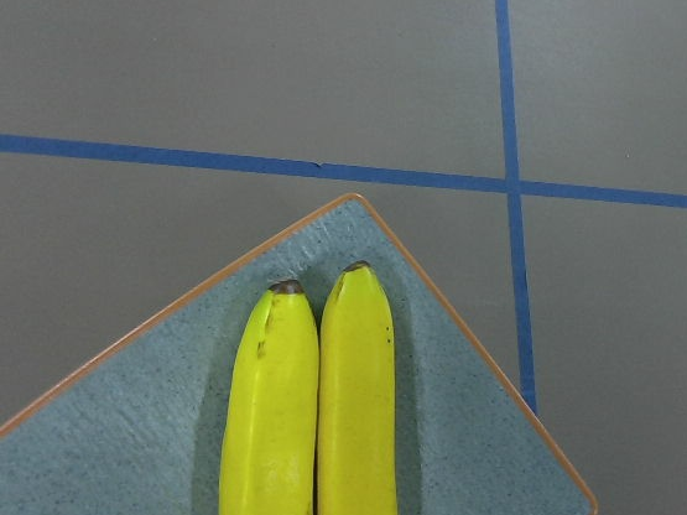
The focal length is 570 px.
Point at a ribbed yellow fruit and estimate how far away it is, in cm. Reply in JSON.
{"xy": [270, 426], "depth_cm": 24.4}
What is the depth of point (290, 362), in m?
0.251
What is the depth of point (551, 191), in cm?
40.8
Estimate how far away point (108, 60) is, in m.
0.342
